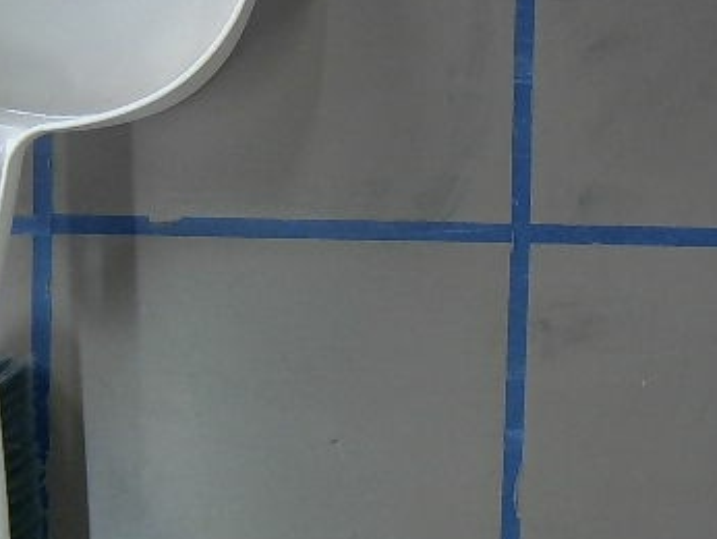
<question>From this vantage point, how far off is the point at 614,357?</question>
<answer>roughly 483 millimetres</answer>
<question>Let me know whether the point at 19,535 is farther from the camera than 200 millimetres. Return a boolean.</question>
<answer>true</answer>
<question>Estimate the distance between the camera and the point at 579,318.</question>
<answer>roughly 484 millimetres</answer>
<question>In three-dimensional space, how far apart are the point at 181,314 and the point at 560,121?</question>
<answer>roughly 217 millimetres</answer>
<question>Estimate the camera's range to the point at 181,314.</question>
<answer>roughly 499 millimetres</answer>
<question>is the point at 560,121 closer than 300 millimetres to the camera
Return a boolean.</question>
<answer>false</answer>
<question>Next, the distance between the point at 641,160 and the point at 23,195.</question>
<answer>roughly 315 millimetres</answer>
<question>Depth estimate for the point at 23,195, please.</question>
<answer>roughly 502 millimetres</answer>
